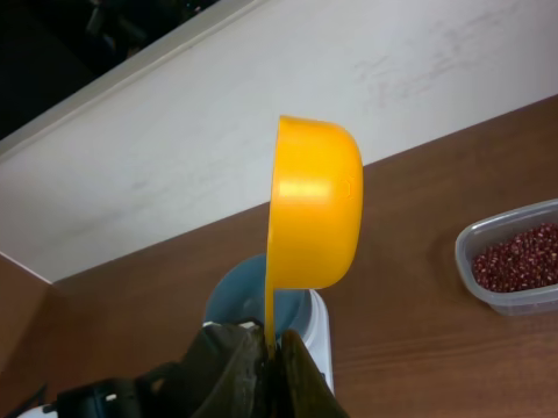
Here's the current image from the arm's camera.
1. Please verify whether the lens is less than 40 centimetres from the point at [121, 231]. Return JSON.
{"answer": false}
2. Is it the point at [485, 273] or the point at [150, 253] that's closer to the camera? Return JSON.
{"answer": "point at [485, 273]"}
3. Estimate the camera's range to the point at [488, 37]. Give it in cm. Return JSON.
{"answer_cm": 59.6}
